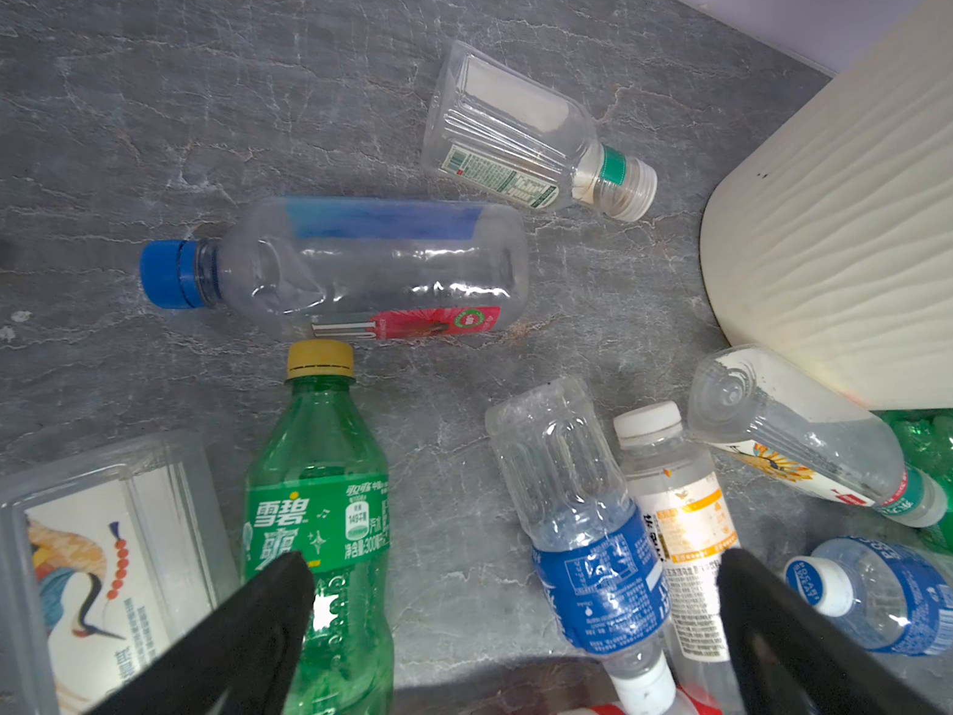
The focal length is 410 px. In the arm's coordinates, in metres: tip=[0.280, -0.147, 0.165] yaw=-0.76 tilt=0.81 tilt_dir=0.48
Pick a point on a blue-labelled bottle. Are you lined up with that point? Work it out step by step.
Blue-labelled bottle: at (324, 267)
Going straight down, the gripper lands at: (411, 519)
Error right in the picture ≈ -0.055 m
Error up in the picture ≈ 0.108 m
Picture right, in the arm's axes = (cos(yaw), sin(yaw)) = (cos(-0.76), sin(-0.76)) = (0.725, -0.689)
Picture up, in the arm's axes = (-sin(yaw), cos(yaw)) = (0.689, 0.725)
Move = error right · picture right + error up · picture up = -0.055 · (0.725, -0.689) + 0.108 · (0.689, 0.725) = (0.035, 0.116) m
Target = tip + move = (0.280, -0.147) + (0.035, 0.116) = (0.315, -0.031) m
Distance to move = √(0.035² + 0.116²) = 0.121 m
Lined up (within 0.02 m)? 0.121 ≥ 0.02, so no
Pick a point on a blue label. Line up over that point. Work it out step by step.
Blue label: at (605, 581)
Going straight down, the gripper lands at: (411, 519)
Error right in the picture ≈ 0.084 m
Error up in the picture ≈ -0.023 m
Picture right, in the arm's axes = (cos(yaw), sin(yaw)) = (cos(-0.76), sin(-0.76)) = (0.725, -0.689)
Picture up, in the arm's axes = (-sin(yaw), cos(yaw)) = (0.689, 0.725)
Move = error right · picture right + error up · picture up = 0.084 · (0.725, -0.689) + (-0.023) · (0.689, 0.725) = (0.045, -0.075) m
Target = tip + move = (0.280, -0.147) + (0.045, -0.075) = (0.325, -0.222) m
Distance to move = √(0.045² + (-0.075)²) = 0.087 m
Already lined up (within 0.02 m)? 0.087 ≥ 0.02, so no
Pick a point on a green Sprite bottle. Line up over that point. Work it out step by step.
Green Sprite bottle: at (316, 497)
Going straight down, the gripper lands at: (411, 519)
Error right in the picture ≈ -0.048 m
Error up in the picture ≈ 0.014 m
Picture right, in the arm's axes = (cos(yaw), sin(yaw)) = (cos(-0.76), sin(-0.76)) = (0.725, -0.689)
Picture up, in the arm's axes = (-sin(yaw), cos(yaw)) = (0.689, 0.725)
Move = error right · picture right + error up · picture up = -0.048 · (0.725, -0.689) + 0.014 · (0.689, 0.725) = (-0.025, 0.043) m
Target = tip + move = (0.280, -0.147) + (-0.025, 0.043) = (0.255, -0.104) m
Distance to move = √((-0.025)² + 0.043²) = 0.050 m
Already lined up (within 0.02 m)? 0.050 ≥ 0.02, so no
